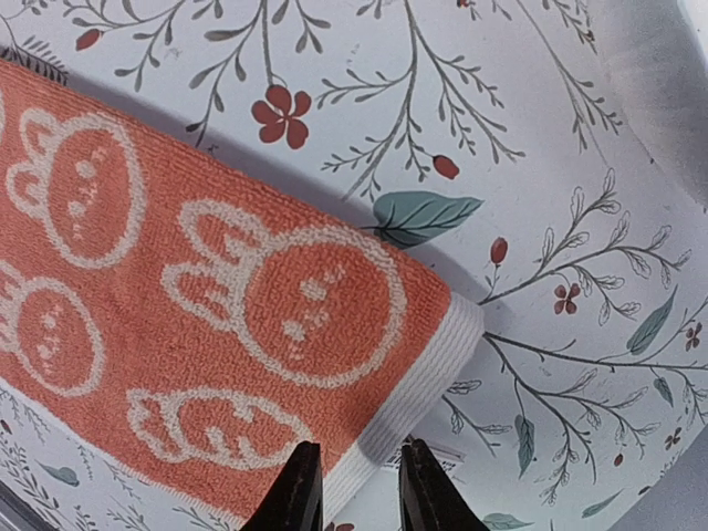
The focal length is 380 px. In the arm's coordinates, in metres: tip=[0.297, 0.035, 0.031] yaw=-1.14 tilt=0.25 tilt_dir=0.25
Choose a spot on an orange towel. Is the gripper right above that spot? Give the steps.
Orange towel: pixel (200, 323)
Where the gripper would land: (357, 419)
Offset right in the image ≈ -0.046 m
Offset up in the image ≈ 0.032 m
Image right, in the arm's axes = (cos(yaw), sin(yaw)) = (cos(-1.14), sin(-1.14)) = (0.418, -0.909)
Image up, in the arm's axes = (-sin(yaw), cos(yaw)) = (0.909, 0.418)
Move = offset right × image right + offset up × image up = -0.046 × (0.418, -0.909) + 0.032 × (0.909, 0.418) = (0.010, 0.055) m
New position = tip + move = (0.297, 0.035) + (0.010, 0.055) = (0.307, 0.090) m
Length of the move = √(0.010² + 0.055²) = 0.056 m
Lined up (within 0.02 m)? 0.056 ≥ 0.02, so no
